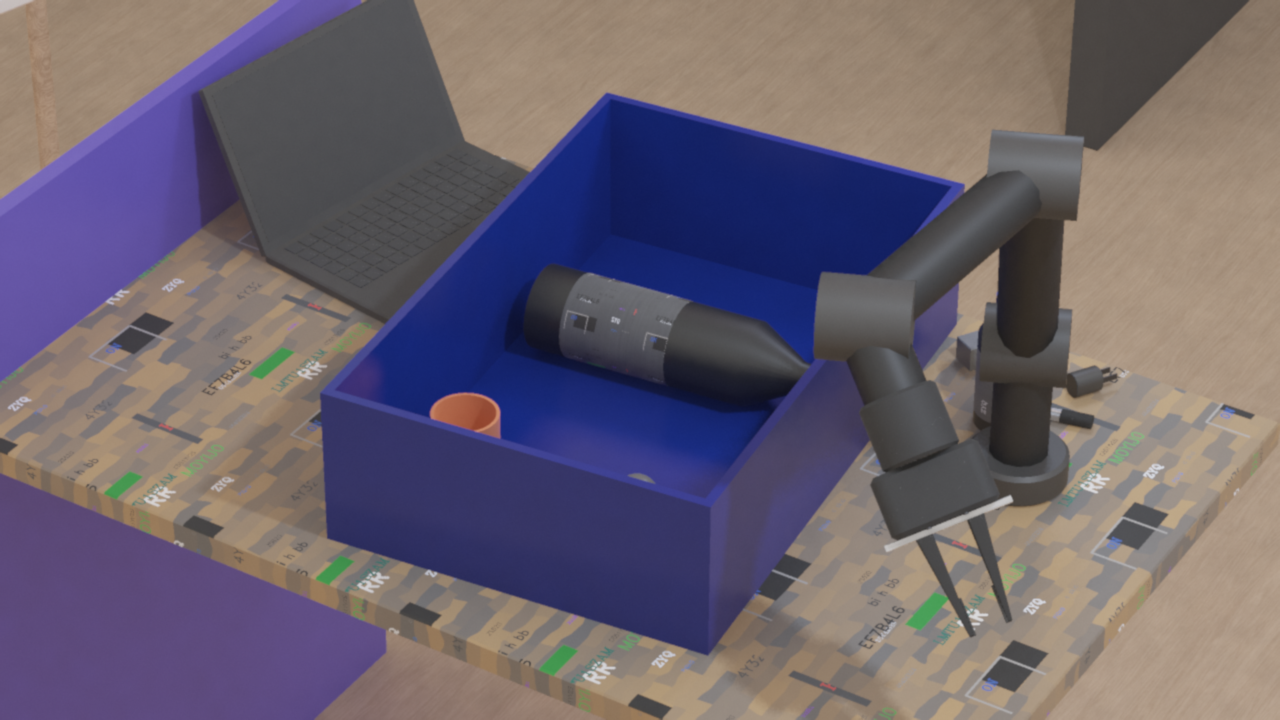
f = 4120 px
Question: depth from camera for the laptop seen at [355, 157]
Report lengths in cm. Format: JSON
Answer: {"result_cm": 438}

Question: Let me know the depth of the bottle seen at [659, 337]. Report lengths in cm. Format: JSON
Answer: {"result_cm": 407}

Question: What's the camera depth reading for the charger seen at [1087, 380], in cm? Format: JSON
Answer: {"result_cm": 410}

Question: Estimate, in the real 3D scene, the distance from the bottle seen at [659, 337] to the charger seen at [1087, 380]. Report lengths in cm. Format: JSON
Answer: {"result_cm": 43}

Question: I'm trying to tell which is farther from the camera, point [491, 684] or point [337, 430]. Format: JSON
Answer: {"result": "point [491, 684]"}

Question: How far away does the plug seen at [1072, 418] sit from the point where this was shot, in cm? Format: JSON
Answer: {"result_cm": 407}

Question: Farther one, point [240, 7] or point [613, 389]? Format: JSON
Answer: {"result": "point [240, 7]"}

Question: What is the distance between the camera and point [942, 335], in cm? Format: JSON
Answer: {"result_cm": 418}

